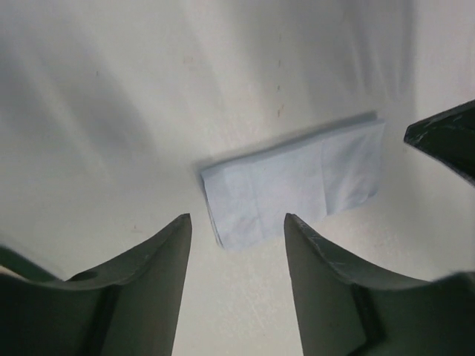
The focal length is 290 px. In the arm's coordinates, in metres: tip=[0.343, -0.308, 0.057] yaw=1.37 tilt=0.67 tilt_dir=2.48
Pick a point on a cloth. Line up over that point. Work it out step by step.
Cloth: at (319, 176)
Spot straight below the gripper: (214, 189)
Offset right in the picture ≈ 0.079 m
Offset up in the picture ≈ 0.001 m
Picture right, in the arm's axes = (cos(yaw), sin(yaw)) = (cos(1.37), sin(1.37)) = (0.199, 0.980)
Picture up, in the arm's axes = (-sin(yaw), cos(yaw)) = (-0.980, 0.199)
Move = offset right · picture right + offset up · picture up = 0.079 · (0.199, 0.980) + 0.001 · (-0.980, 0.199) = (0.015, 0.078) m
Target = tip + move = (0.343, -0.308) + (0.015, 0.078) = (0.358, -0.230) m
Length of the move = √(0.015² + 0.078²) = 0.079 m
Lined up to begin with (within 0.02 m)? 0.079 ≥ 0.02, so no
